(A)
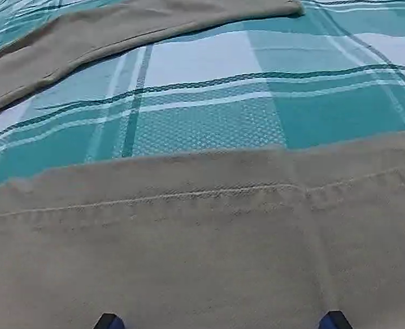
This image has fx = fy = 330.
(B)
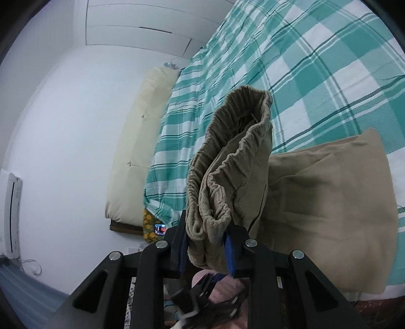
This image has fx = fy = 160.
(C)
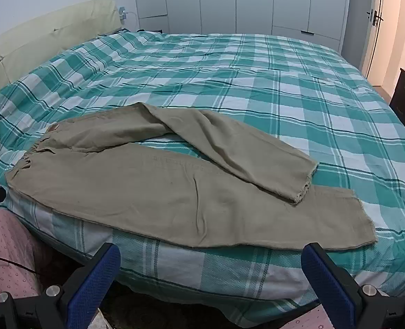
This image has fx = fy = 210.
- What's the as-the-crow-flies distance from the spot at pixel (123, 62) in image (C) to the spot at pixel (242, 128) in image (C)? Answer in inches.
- 37.5in.
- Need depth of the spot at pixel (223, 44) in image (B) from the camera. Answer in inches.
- 31.2in.
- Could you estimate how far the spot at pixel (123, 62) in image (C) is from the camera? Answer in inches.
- 43.3in.
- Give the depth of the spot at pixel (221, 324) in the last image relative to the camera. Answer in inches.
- 22.9in.
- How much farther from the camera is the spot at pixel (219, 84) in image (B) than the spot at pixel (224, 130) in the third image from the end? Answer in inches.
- 20.1in.
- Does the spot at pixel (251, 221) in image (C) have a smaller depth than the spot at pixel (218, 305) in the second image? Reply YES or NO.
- NO.
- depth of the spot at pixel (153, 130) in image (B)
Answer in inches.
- 46.6in.
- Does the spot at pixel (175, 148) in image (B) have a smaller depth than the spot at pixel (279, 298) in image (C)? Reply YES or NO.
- NO.
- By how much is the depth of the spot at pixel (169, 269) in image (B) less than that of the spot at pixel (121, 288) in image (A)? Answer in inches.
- 2.4in.
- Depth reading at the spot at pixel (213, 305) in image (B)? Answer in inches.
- 8.3in.
